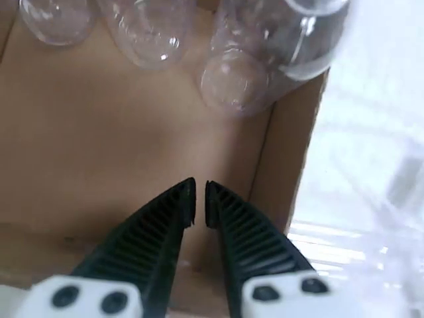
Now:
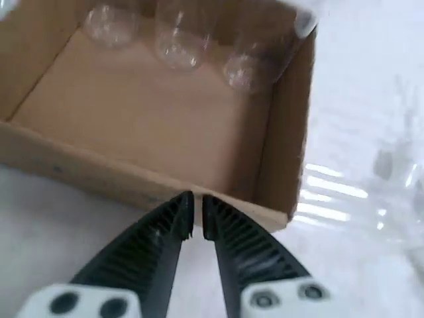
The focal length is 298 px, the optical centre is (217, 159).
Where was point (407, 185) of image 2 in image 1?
out of view
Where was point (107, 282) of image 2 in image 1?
on the gripper
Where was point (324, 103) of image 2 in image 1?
[344, 96]
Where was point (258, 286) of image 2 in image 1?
on the gripper
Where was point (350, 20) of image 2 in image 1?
out of view
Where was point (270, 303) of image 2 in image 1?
on the gripper
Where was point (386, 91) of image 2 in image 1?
out of view
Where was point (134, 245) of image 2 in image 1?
on the gripper
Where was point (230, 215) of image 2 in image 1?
on the gripper
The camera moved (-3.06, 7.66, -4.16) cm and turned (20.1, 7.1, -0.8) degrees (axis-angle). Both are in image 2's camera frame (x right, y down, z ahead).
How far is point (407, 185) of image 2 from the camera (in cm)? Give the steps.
Match in image 1: out of view, so can't triangulate
Estimated depth: about 22.4 cm
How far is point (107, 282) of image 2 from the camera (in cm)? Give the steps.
Match in image 1: it moves with the camera, so can't triangulate
Estimated depth: about 8.1 cm
